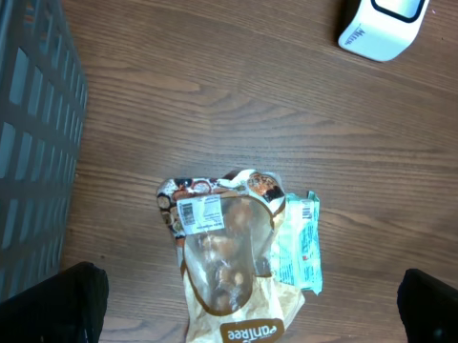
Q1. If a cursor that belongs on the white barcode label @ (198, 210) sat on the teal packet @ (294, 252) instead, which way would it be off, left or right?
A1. Right.

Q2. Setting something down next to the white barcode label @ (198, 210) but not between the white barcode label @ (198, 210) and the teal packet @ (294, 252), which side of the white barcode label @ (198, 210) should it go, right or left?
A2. Left.

